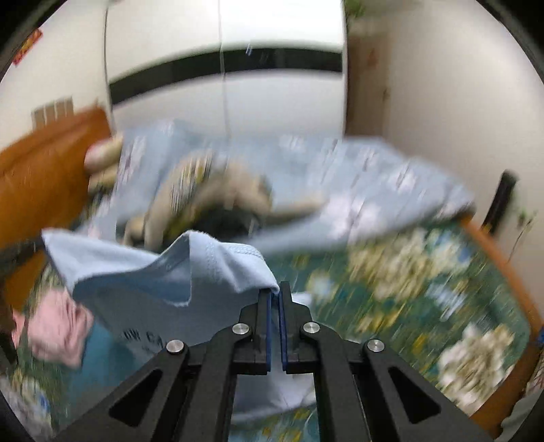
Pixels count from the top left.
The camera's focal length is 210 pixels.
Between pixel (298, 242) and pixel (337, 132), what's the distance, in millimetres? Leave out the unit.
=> 1621
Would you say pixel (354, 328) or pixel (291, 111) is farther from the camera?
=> pixel (291, 111)
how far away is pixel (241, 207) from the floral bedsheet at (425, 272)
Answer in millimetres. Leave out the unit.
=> 587
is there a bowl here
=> nope
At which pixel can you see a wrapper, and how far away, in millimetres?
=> not in frame
